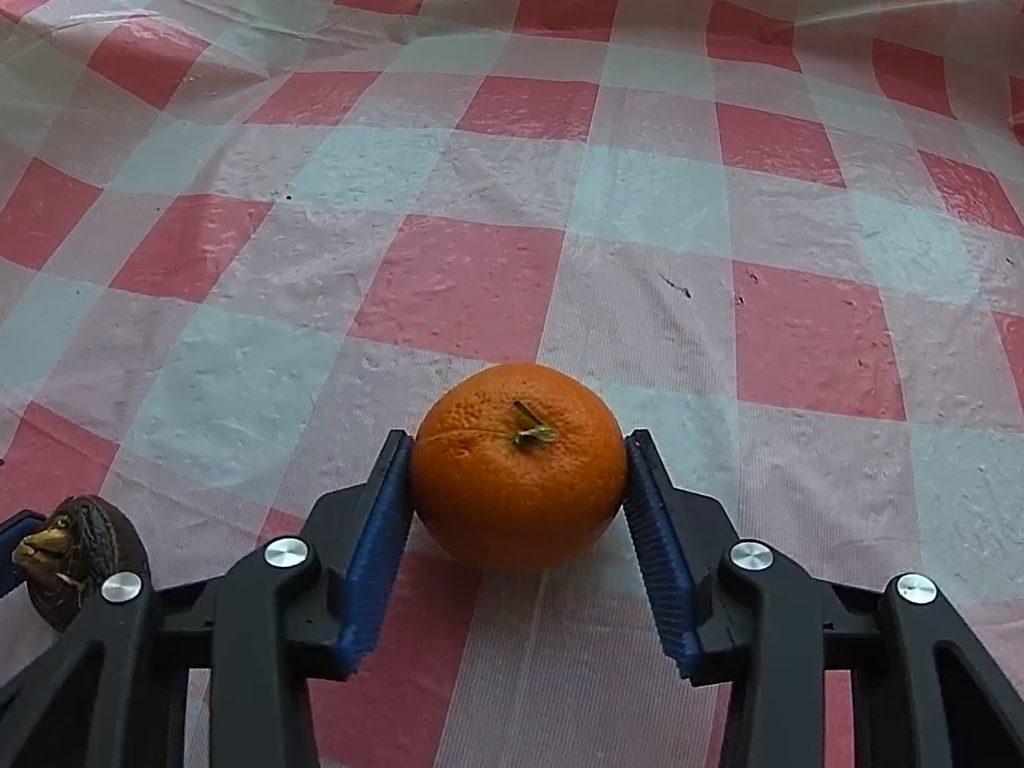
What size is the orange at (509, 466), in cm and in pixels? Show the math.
Real size ≈ 4.1 cm
Edges: (410, 466), (626, 466)
Size in pixels = 626 - 410 = 216 px
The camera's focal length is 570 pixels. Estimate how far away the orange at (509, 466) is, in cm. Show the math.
Depth = focal length × real size / size in pixels = 570 × 4.1 / 216 = 10.8 cm
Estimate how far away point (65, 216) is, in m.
0.210
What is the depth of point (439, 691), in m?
0.101
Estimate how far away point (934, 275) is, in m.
0.176
